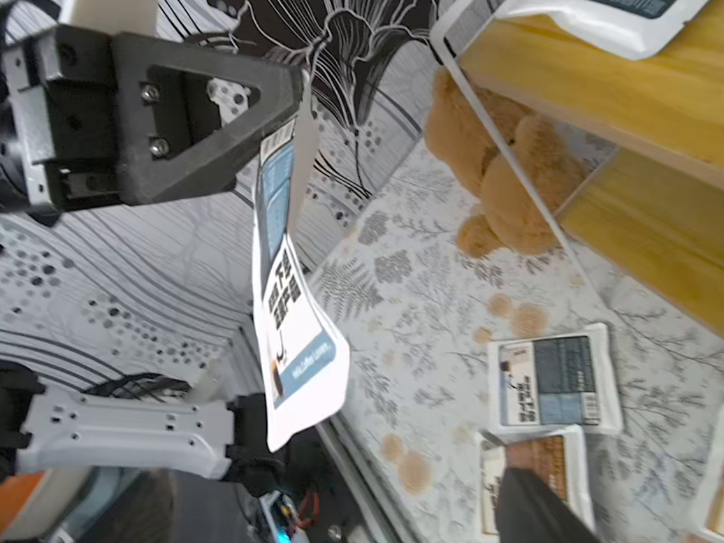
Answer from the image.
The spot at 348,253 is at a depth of 30.8 inches.
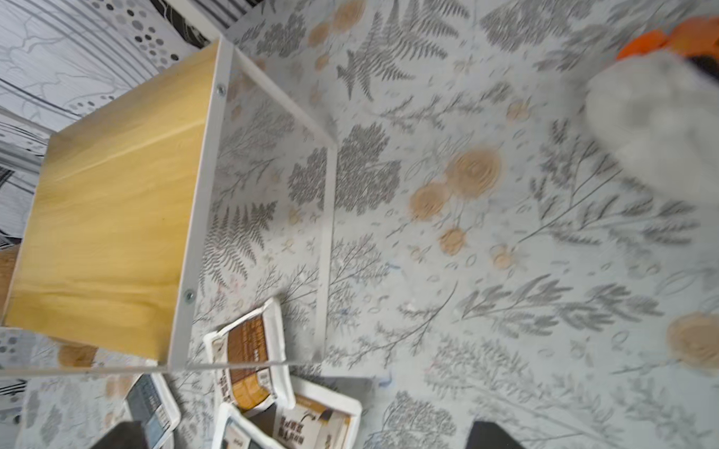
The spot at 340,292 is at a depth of 13.0 inches.
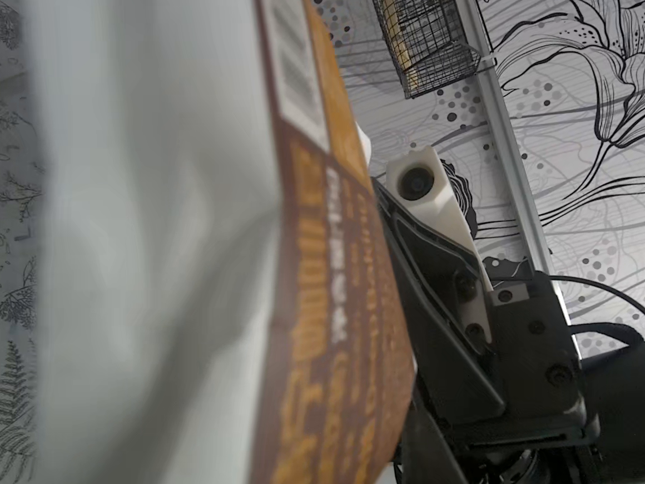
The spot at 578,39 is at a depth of 22.4 inches.
